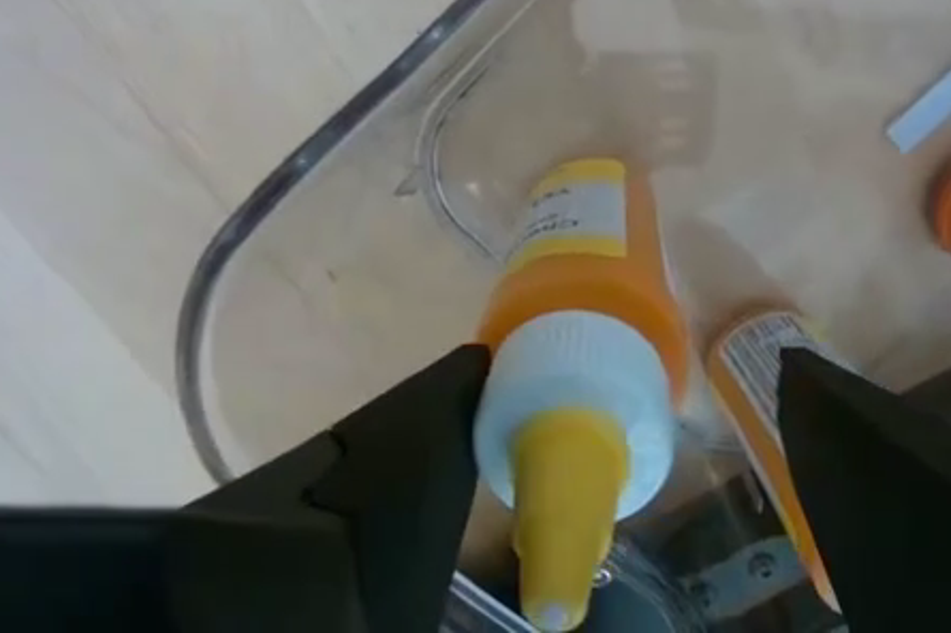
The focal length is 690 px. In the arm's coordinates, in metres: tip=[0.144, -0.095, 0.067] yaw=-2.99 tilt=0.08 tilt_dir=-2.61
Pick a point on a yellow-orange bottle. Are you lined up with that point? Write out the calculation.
Yellow-orange bottle: pixel (580, 326)
Spot straight below the gripper: (628, 375)
Offset right in the image ≈ -0.008 m
Offset up in the image ≈ 0.013 m
Image right, in the arm's axes = (cos(yaw), sin(yaw)) = (cos(-2.99), sin(-2.99)) = (-0.989, -0.151)
Image up, in the arm's axes = (-sin(yaw), cos(yaw)) = (0.151, -0.989)
Move = offset right × image right + offset up × image up = -0.008 × (-0.989, -0.151) + 0.013 × (0.151, -0.989) = (0.010, -0.012) m
New position = tip + move = (0.144, -0.095) + (0.010, -0.012) = (0.154, -0.107) m
Distance to move = √(0.010² + (-0.012)²) = 0.016 m
Lined up (within 0.02 m)? 0.016 < 0.02, so yes
